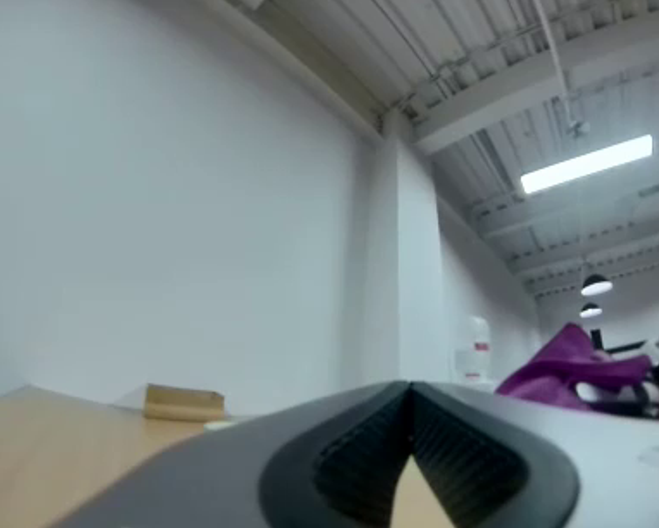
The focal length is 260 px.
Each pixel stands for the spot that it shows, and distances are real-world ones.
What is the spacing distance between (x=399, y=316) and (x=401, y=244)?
0.375 metres

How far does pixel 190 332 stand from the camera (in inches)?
32.10

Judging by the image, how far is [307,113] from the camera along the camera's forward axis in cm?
135.2

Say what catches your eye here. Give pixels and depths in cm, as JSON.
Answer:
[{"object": "cloth", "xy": [578, 371], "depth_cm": 12.3}, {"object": "tan wooden block", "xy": [182, 402], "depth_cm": 64.8}]

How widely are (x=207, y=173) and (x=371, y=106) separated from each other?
1.255 meters

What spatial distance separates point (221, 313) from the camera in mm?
895

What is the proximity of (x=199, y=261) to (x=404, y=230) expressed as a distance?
95.6 cm

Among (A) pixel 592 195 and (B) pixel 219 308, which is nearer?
(B) pixel 219 308

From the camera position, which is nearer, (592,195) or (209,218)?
(209,218)

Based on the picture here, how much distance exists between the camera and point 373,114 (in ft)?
5.394

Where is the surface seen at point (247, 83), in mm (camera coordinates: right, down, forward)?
(-438, -859, 1124)

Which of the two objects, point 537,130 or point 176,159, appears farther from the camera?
point 537,130

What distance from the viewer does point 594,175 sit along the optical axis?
158.3 centimetres

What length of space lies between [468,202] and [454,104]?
48.97 inches

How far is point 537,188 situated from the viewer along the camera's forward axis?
143.4 centimetres

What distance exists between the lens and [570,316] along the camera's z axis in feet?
9.658

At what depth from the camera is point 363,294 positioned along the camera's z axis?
1.319 meters

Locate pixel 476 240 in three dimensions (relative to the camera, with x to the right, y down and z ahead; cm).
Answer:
(157.7, -25.0, 247.7)
